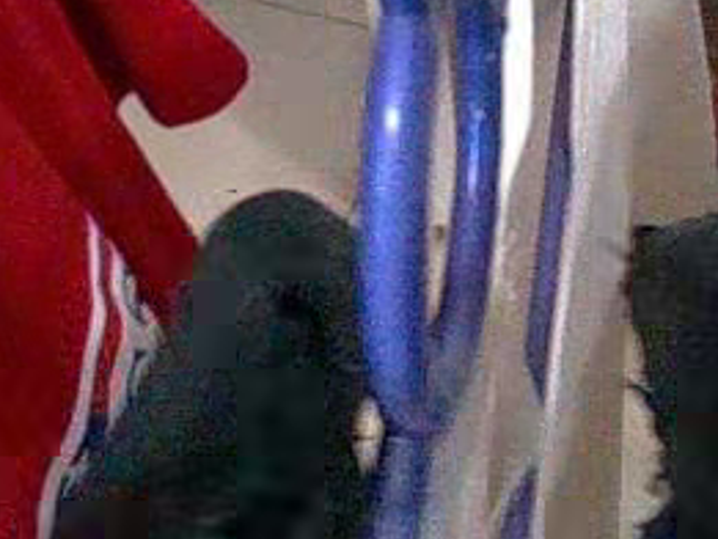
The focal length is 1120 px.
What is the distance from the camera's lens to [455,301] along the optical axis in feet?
0.28

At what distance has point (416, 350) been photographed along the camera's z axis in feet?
0.24

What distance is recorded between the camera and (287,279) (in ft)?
0.27

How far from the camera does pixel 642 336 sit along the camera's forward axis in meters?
0.09

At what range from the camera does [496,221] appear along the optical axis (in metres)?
0.09

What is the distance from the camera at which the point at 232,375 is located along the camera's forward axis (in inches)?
2.88

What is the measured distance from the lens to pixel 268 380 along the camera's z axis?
74 millimetres
